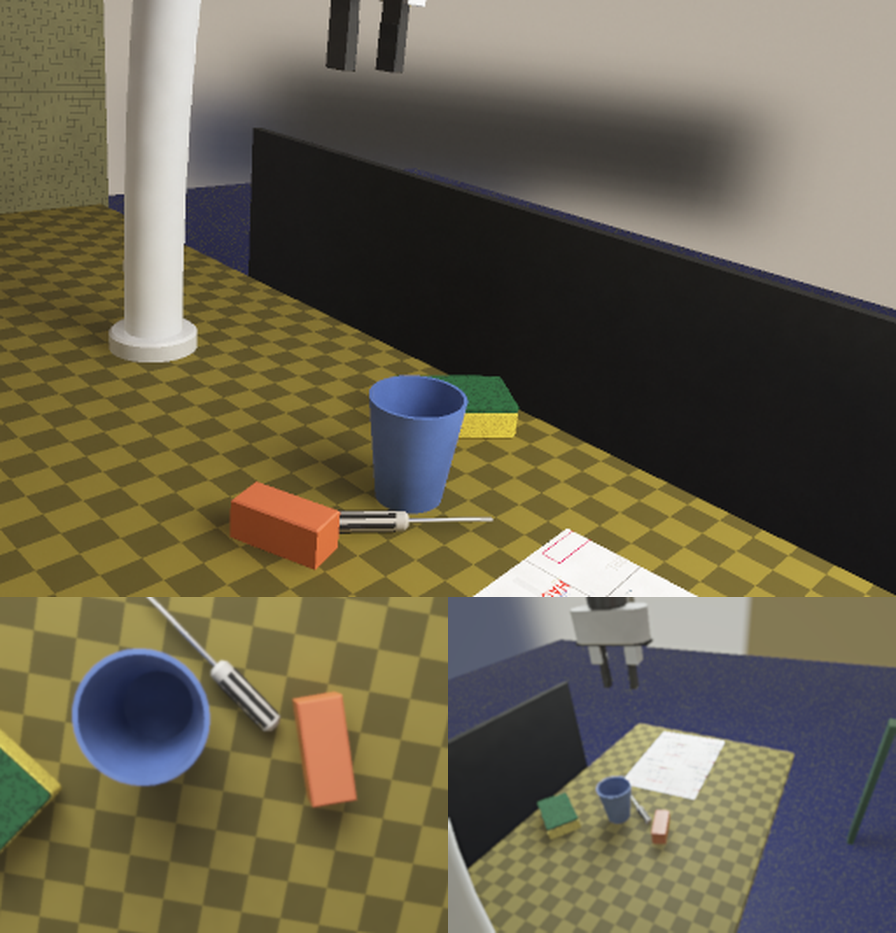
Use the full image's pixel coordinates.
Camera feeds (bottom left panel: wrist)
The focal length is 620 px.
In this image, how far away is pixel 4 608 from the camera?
43.2 cm

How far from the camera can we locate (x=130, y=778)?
36.3cm

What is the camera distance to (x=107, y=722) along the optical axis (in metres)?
0.402

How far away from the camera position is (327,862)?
1.515ft

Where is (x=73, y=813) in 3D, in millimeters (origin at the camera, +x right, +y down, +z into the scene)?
(-110, 35, 457)

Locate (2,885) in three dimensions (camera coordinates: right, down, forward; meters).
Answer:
(-0.166, 0.090, 0.468)

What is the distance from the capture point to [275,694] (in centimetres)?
44.0

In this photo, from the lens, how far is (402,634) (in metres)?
0.432

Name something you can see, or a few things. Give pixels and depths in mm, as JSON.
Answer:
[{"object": "block", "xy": [324, 749], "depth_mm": 413}, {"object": "screwdriver", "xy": [233, 682], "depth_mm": 423}, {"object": "cup", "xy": [141, 716], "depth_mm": 440}]

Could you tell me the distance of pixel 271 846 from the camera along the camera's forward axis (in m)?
0.460

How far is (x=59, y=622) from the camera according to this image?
0.433m
